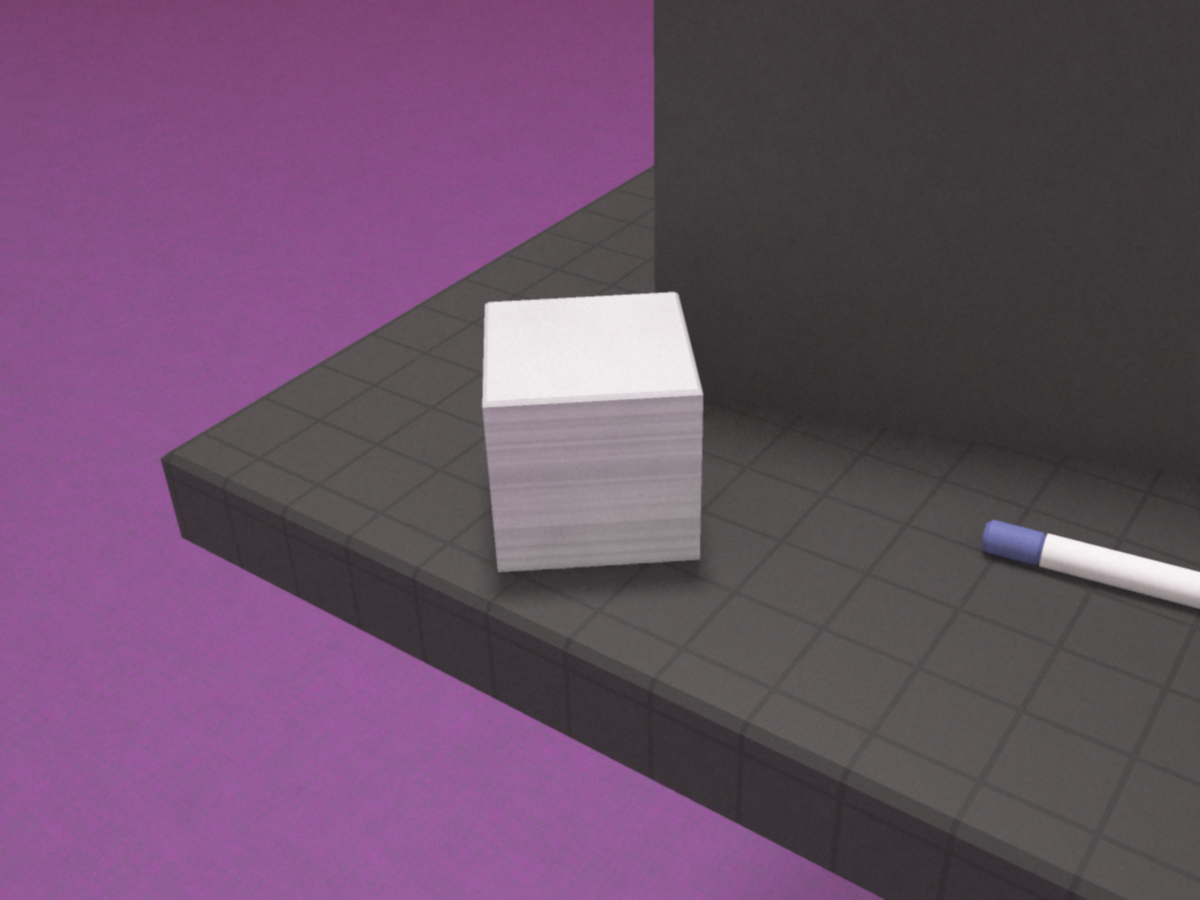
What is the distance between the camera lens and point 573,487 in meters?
0.273

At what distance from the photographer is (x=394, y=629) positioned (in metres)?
0.304

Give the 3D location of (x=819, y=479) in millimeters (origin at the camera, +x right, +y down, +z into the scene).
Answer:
(54, 7, 312)

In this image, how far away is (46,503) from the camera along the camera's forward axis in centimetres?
156.0

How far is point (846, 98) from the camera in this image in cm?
28.7

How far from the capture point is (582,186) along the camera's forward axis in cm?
233.6

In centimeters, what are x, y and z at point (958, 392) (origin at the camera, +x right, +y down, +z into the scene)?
(9.0, -1.4, 31.8)

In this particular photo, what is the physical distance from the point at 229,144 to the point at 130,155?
192mm

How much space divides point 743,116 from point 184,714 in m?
1.112

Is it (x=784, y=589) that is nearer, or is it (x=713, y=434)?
(x=784, y=589)

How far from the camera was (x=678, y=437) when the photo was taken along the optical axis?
0.268 m

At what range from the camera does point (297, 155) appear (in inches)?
98.65

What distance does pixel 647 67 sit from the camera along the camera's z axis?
290.0 centimetres

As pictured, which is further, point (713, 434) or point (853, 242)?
point (713, 434)

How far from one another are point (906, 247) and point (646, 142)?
2.279 m

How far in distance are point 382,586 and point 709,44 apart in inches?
5.74

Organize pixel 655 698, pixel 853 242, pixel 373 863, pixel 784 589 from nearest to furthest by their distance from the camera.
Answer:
pixel 655 698 → pixel 784 589 → pixel 853 242 → pixel 373 863
